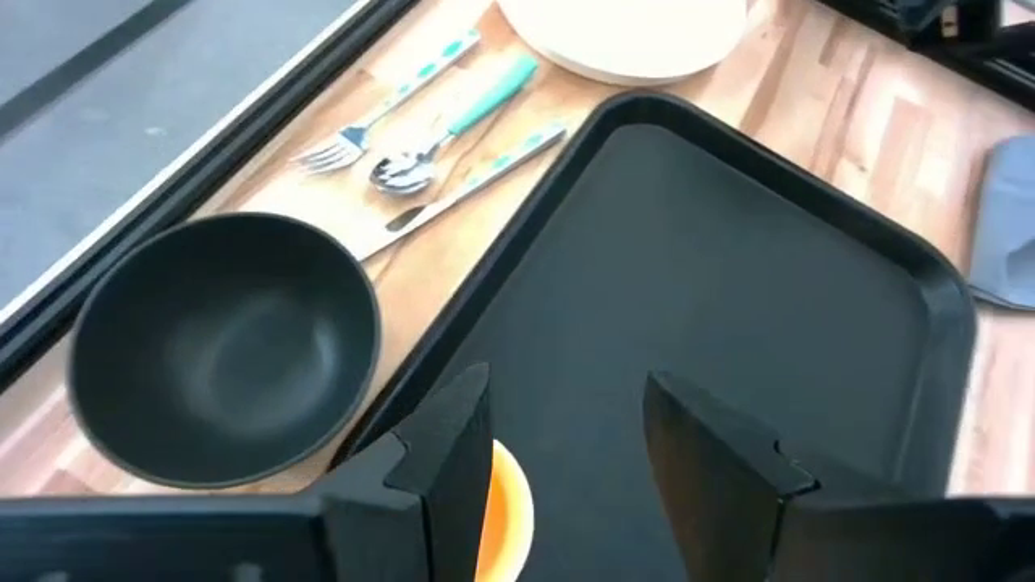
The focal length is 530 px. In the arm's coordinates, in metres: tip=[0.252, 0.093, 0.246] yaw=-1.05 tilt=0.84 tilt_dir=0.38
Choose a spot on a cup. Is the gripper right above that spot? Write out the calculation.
Cup: at (505, 508)
Spot straight below the gripper: (476, 512)
Offset right in the image ≈ 0.010 m
Offset up in the image ≈ -0.005 m
Image right, in the arm's axes = (cos(yaw), sin(yaw)) = (cos(-1.05), sin(-1.05)) = (0.498, -0.867)
Image up, in the arm's axes = (-sin(yaw), cos(yaw)) = (0.867, 0.498)
Move = offset right × image right + offset up × image up = 0.010 × (0.498, -0.867) + (-0.005) × (0.867, 0.498) = (0.001, -0.011) m
Target = tip + move = (0.252, 0.093) + (0.001, -0.011) = (0.253, 0.082) m
Length of the move = √(0.001² + (-0.011)²) = 0.011 m
Lined up (within 0.02 m)? 0.011 < 0.02, so yes
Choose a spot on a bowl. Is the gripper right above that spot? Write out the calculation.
Bowl: at (227, 371)
Spot straight below the gripper: (476, 512)
Offset right in the image ≈ -0.169 m
Offset up in the image ≈ 0.081 m
Image right, in the arm's axes = (cos(yaw), sin(yaw)) = (cos(-1.05), sin(-1.05)) = (0.498, -0.867)
Image up, in the arm's axes = (-sin(yaw), cos(yaw)) = (0.867, 0.498)
Move = offset right × image right + offset up × image up = -0.169 × (0.498, -0.867) + 0.081 × (0.867, 0.498) = (-0.014, 0.187) m
Target = tip + move = (0.252, 0.093) + (-0.014, 0.187) = (0.238, 0.280) m
Length of the move = √((-0.014)² + 0.187²) = 0.188 m
Lined up (within 0.02 m)? 0.188 ≥ 0.02, so no
